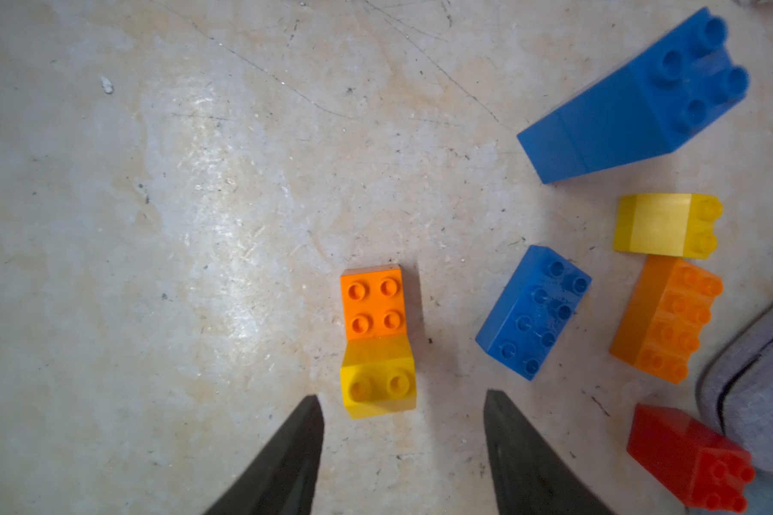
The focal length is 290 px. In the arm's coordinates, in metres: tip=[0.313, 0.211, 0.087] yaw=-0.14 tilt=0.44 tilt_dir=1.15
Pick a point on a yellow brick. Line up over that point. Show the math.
Yellow brick: at (379, 366)
Where the gripper would land: (392, 372)
Offset right in the picture ≈ -0.006 m
Offset up in the picture ≈ 0.003 m
Picture right, in the arm's axes = (cos(yaw), sin(yaw)) = (cos(-0.14), sin(-0.14)) = (0.990, -0.140)
Picture up, in the arm's axes = (-sin(yaw), cos(yaw)) = (0.140, 0.990)
Move = offset right × picture right + offset up × picture up = -0.006 × (0.990, -0.140) + 0.003 × (0.140, 0.990) = (-0.006, 0.004) m
New position = tip + move = (0.313, 0.211) + (-0.006, 0.004) = (0.307, 0.215) m
Length of the move = √((-0.006)² + 0.004²) = 0.007 m
Lined up already (within 0.02 m)? 0.007 < 0.02, so yes
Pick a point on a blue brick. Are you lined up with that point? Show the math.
Blue brick: at (545, 288)
Where the gripper would land: (392, 372)
Offset right in the picture ≈ 0.088 m
Offset up in the picture ≈ 0.031 m
Picture right, in the arm's axes = (cos(yaw), sin(yaw)) = (cos(-0.14), sin(-0.14)) = (0.990, -0.140)
Picture up, in the arm's axes = (-sin(yaw), cos(yaw)) = (0.140, 0.990)
Move = offset right × picture right + offset up × picture up = 0.088 × (0.990, -0.140) + 0.031 × (0.140, 0.990) = (0.091, 0.018) m
New position = tip + move = (0.313, 0.211) + (0.091, 0.018) = (0.404, 0.229) m
Length of the move = √(0.091² + 0.018²) = 0.093 m
Lined up (within 0.02 m)? 0.093 ≥ 0.02, so no
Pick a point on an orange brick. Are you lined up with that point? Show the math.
Orange brick: at (677, 291)
Where the gripper would land: (392, 372)
Offset right in the picture ≈ 0.168 m
Offset up in the picture ≈ 0.029 m
Picture right, in the arm's axes = (cos(yaw), sin(yaw)) = (cos(-0.14), sin(-0.14)) = (0.990, -0.140)
Picture up, in the arm's axes = (-sin(yaw), cos(yaw)) = (0.140, 0.990)
Move = offset right × picture right + offset up × picture up = 0.168 × (0.990, -0.140) + 0.029 × (0.140, 0.990) = (0.170, 0.005) m
New position = tip + move = (0.313, 0.211) + (0.170, 0.005) = (0.483, 0.216) m
Length of the move = √(0.170² + 0.005²) = 0.170 m
Lined up (within 0.02 m)? 0.170 ≥ 0.02, so no
